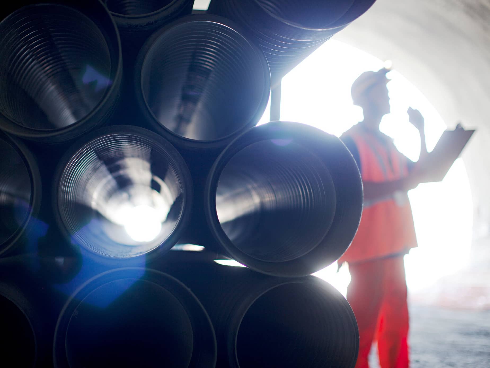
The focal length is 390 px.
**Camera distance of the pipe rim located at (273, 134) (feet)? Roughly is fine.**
The depth of the pipe rim located at (273, 134) is 3 feet.

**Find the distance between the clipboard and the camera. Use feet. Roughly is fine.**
From the viewpoint of this photo, the clipboard is 5 feet away.

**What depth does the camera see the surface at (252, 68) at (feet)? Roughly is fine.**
From where the picture was taken, the surface at (252, 68) is about 4 feet away.

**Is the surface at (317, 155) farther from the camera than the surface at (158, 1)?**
no

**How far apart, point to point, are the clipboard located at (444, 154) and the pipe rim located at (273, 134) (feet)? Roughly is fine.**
Going straight from the clipboard located at (444, 154) to the pipe rim located at (273, 134) covers 3 feet.

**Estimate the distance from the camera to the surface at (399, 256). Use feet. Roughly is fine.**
Measured from the camera, the surface at (399, 256) is 6 feet away.

